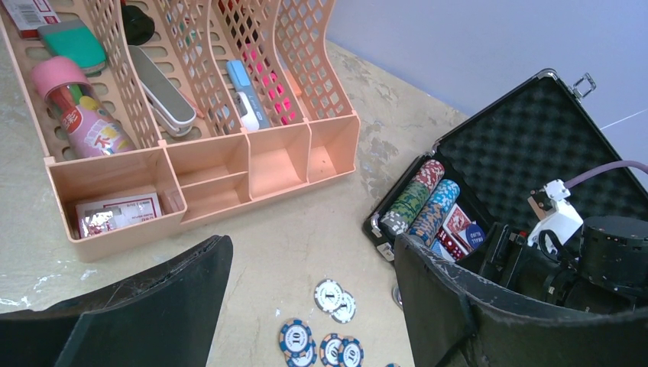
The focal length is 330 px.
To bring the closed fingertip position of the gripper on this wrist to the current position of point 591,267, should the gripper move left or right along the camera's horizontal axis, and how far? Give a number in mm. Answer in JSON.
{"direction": "right", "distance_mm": 249}

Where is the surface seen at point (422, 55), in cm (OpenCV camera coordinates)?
(18.1, -25.2, 62.9)

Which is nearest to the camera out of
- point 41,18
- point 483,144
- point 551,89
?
point 41,18

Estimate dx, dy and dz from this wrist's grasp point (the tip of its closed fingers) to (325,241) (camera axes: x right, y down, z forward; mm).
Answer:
(3, 48, 294)

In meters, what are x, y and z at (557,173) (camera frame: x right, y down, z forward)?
(0.356, -0.020, 0.506)

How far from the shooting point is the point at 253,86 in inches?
17.75

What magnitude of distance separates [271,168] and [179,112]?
0.398 feet

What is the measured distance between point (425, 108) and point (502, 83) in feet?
0.568

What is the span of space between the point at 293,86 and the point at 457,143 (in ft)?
0.954

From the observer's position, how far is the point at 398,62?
64.6cm

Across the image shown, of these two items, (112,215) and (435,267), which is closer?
(435,267)

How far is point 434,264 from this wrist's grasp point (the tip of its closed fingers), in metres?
0.061

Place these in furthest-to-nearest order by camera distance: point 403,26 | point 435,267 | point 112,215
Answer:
1. point 403,26
2. point 112,215
3. point 435,267

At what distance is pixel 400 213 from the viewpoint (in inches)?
18.59

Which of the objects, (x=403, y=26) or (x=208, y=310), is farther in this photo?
(x=403, y=26)

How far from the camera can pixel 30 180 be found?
11.91 inches

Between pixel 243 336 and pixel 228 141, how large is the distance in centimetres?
20.5

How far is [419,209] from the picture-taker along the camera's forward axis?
499mm

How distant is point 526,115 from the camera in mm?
488

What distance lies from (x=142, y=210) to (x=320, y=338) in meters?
0.245

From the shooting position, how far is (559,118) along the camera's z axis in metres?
0.468

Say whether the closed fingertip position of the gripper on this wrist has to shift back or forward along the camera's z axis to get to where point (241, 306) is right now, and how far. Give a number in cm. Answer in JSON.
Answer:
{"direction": "forward", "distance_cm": 20.9}

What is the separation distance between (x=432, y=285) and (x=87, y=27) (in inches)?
17.23

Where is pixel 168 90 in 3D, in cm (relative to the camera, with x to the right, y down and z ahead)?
(-17.6, -10.5, 35.8)

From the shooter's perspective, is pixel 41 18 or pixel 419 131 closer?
pixel 41 18

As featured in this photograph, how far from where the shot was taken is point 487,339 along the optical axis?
6.3cm

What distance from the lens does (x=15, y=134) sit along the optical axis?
310 millimetres
